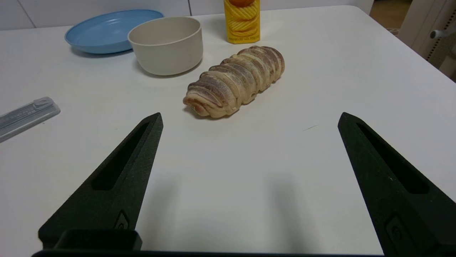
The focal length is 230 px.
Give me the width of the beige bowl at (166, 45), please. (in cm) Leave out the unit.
10.2
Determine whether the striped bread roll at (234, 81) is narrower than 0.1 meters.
Yes
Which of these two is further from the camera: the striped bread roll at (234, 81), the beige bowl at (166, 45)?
beige bowl
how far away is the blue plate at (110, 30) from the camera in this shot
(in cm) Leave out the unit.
52.8
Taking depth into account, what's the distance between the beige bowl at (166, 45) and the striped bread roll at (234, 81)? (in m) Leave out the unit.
0.119
